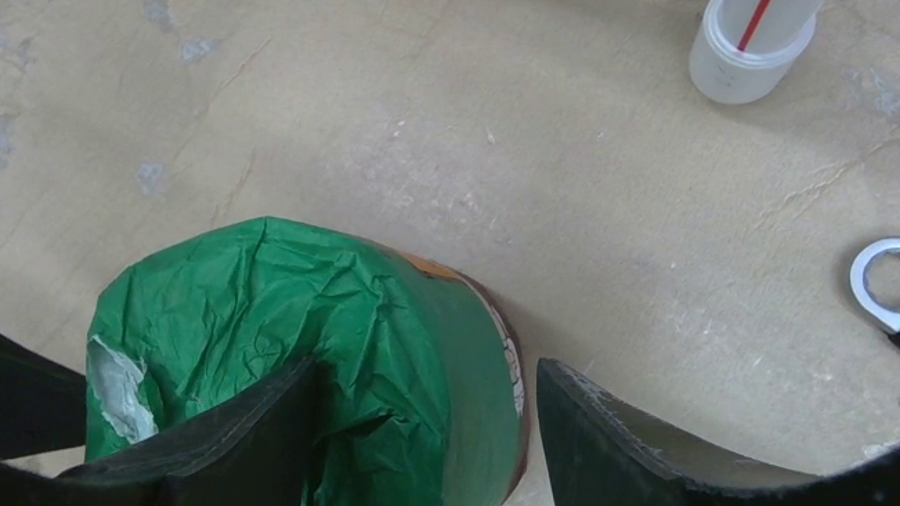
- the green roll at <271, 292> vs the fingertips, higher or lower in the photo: higher
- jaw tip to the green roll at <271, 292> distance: 0.04 metres
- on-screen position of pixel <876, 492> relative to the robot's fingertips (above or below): below
